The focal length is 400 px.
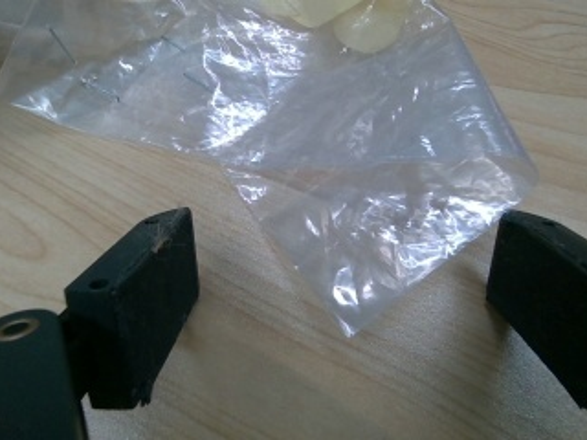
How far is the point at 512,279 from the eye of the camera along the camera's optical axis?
8.0cm

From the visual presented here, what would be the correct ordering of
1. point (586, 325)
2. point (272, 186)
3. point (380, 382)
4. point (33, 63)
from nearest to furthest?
point (586, 325) → point (380, 382) → point (272, 186) → point (33, 63)

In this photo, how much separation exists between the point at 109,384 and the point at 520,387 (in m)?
0.09

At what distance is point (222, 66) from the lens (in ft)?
0.46

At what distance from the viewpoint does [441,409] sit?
0.291 ft

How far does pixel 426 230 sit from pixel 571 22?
0.374 feet

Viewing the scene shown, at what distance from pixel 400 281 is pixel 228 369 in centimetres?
4.8

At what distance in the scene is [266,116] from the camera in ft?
0.43

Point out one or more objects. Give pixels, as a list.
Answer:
- clear bag (354,202)

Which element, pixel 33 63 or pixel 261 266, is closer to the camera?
pixel 261 266

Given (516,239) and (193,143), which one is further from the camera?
(193,143)

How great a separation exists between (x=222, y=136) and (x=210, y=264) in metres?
0.04

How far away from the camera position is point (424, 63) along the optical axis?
0.421ft

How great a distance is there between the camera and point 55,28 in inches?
5.93

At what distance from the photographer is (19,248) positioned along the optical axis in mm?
111

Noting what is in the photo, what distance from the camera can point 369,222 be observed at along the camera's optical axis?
0.360ft

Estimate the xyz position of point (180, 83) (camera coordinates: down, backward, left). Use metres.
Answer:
(-0.047, -0.139, 0.039)

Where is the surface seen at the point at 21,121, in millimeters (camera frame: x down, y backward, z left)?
(-32, -132, 88)
